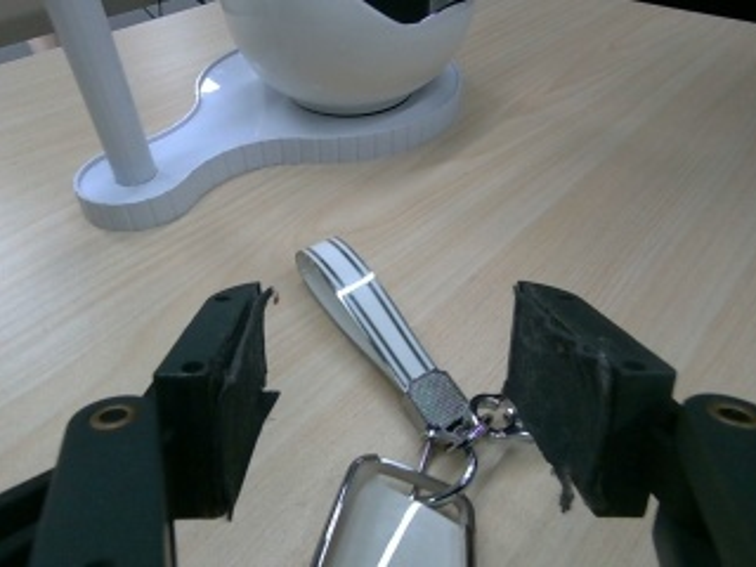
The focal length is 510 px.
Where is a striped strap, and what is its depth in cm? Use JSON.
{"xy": [367, 313], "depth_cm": 18.0}
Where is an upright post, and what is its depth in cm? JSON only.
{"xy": [100, 95], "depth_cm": 21.9}
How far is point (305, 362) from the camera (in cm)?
18.5
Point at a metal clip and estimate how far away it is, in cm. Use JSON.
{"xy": [440, 405], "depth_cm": 16.0}
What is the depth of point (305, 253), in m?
0.201
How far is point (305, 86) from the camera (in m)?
0.265
